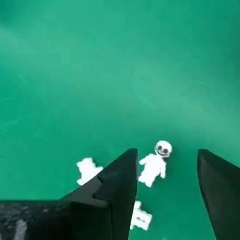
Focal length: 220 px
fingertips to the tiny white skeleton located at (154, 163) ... 5.4 centimeters.
